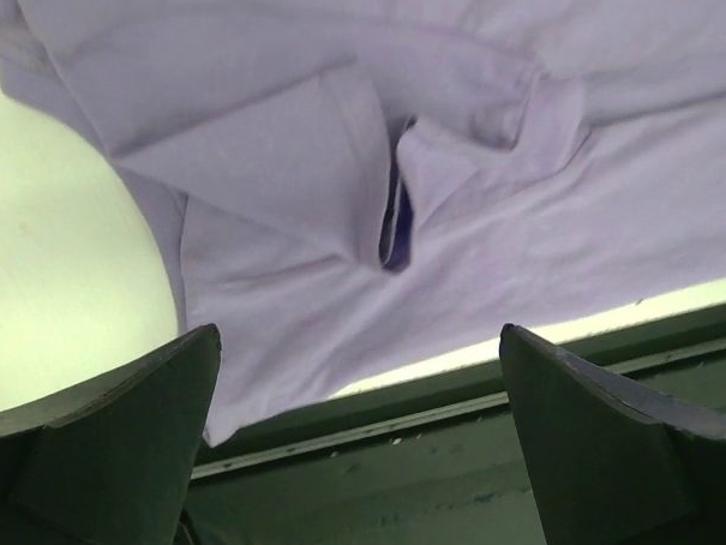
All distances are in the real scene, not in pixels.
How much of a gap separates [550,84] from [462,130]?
47 mm

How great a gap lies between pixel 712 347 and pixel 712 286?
4.6 cm

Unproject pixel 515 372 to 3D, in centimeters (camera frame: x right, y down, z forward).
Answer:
(4.3, 2.9, 13.5)

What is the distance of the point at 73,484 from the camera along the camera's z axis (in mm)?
74

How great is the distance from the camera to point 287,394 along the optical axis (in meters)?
0.259

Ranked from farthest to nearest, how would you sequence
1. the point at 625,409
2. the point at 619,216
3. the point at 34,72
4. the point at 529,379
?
the point at 619,216, the point at 34,72, the point at 529,379, the point at 625,409

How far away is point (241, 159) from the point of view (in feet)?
0.744

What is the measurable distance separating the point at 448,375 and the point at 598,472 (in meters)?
0.196

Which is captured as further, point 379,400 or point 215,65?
point 379,400

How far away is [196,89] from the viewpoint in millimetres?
215

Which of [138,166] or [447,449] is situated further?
[447,449]

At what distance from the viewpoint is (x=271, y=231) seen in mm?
240

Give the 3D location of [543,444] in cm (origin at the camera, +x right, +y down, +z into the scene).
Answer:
(4.4, 4.2, 11.4)

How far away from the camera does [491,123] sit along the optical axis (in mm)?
233

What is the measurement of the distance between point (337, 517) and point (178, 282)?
7.13 inches

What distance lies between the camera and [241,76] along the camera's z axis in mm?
215

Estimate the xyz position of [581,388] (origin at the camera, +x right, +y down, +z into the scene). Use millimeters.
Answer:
(43, 23, 93)

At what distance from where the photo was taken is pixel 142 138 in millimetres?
221

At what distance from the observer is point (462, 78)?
22.4cm

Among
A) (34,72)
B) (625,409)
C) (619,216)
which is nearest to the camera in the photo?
(625,409)

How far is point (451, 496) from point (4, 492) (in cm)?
29.0

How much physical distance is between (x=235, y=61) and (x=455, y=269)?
0.488 feet
